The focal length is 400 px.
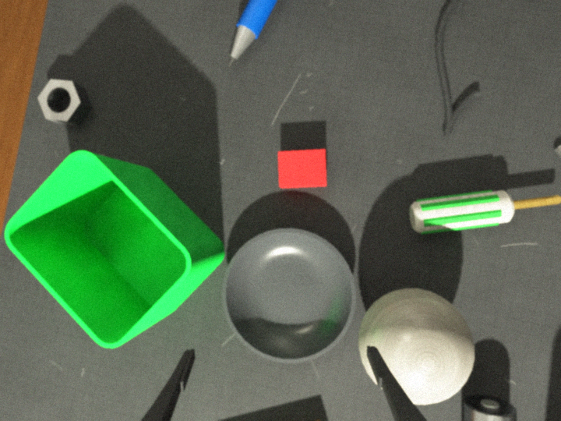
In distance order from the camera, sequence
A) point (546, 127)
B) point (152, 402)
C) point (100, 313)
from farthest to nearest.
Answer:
point (152, 402)
point (546, 127)
point (100, 313)

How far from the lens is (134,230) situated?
324mm

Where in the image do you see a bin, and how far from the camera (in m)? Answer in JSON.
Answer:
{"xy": [112, 245], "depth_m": 0.326}

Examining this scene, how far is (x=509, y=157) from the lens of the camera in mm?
296

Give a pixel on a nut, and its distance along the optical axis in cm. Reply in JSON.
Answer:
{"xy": [56, 97], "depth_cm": 32.8}

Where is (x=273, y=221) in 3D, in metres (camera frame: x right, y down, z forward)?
(-0.006, 0.008, 0.315)

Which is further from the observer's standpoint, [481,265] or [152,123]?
[152,123]

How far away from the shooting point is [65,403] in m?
0.332

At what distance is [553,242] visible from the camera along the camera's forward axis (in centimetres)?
29.2

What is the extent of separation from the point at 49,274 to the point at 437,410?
29.2 cm

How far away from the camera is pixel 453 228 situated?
284 millimetres

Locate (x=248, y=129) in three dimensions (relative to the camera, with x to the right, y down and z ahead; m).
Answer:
(-0.026, -0.065, 0.318)

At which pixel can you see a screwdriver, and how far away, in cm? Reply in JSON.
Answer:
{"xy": [469, 210], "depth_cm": 27.6}

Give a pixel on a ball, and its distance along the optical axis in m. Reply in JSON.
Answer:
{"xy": [419, 343], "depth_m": 0.233}

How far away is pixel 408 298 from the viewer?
9.96 inches

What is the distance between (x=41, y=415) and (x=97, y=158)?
0.240m

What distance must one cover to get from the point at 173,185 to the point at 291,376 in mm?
179

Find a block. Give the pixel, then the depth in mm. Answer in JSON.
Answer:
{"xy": [301, 168], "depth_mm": 296}

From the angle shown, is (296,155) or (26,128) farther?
(26,128)

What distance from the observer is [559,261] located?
0.291 metres

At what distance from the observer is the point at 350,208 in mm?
308

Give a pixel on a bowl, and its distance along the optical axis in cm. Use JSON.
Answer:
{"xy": [288, 295], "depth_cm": 30.9}

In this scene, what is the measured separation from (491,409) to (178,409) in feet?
0.768
